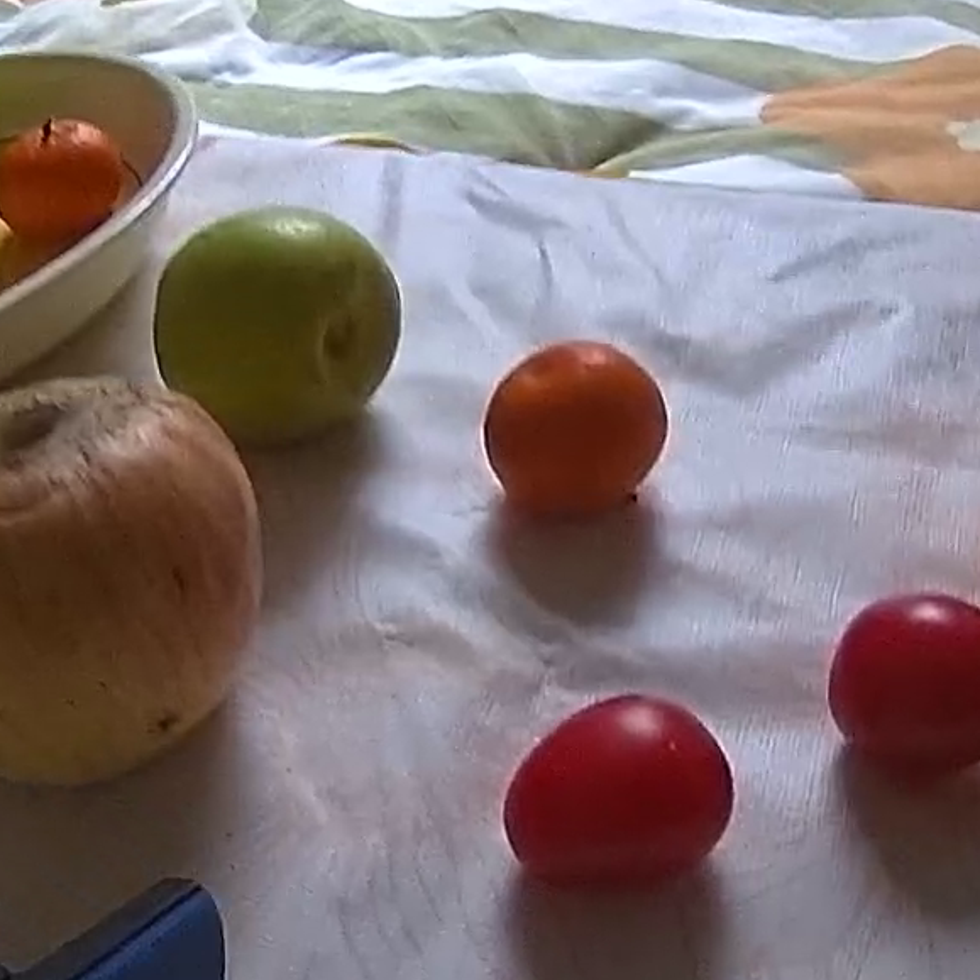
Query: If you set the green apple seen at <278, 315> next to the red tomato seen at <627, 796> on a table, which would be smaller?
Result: red tomato
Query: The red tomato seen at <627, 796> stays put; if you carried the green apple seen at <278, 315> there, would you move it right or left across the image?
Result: right
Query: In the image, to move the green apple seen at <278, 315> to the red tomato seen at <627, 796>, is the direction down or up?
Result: down
